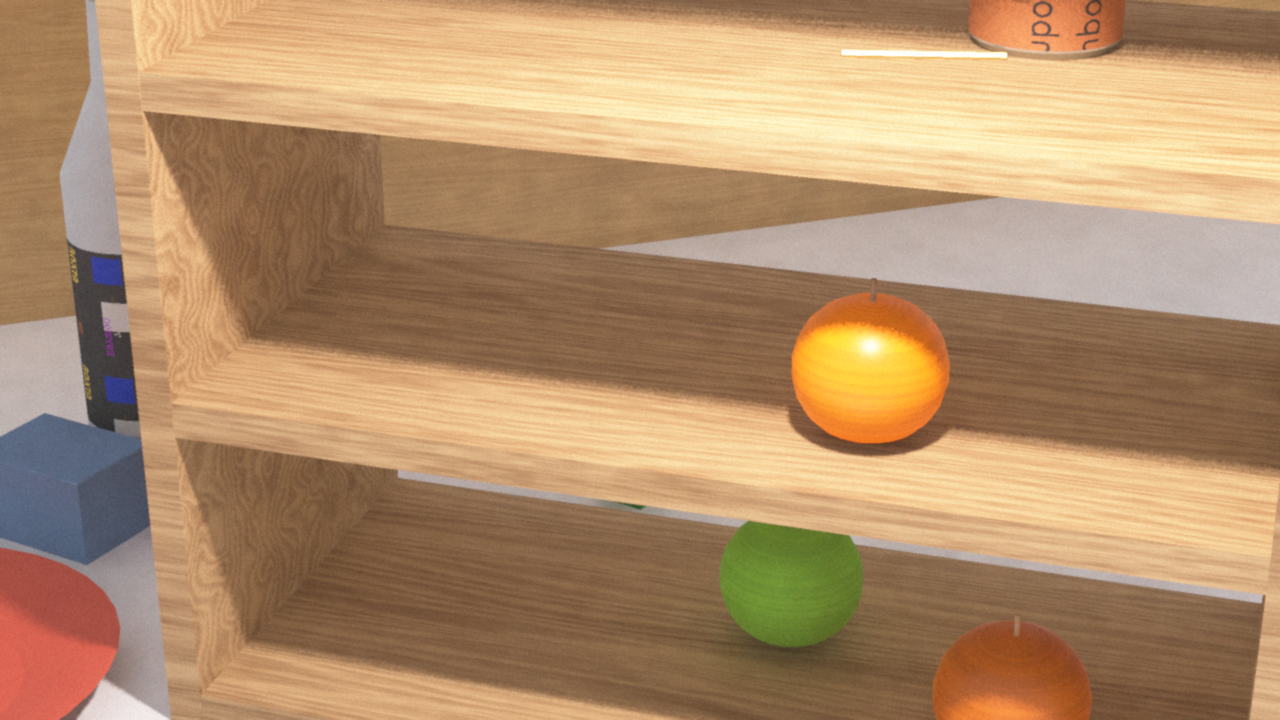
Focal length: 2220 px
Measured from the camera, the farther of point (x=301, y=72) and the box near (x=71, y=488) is the box near (x=71, y=488).
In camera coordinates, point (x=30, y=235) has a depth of 1485 millimetres.
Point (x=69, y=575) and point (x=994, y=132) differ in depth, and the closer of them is point (x=994, y=132).
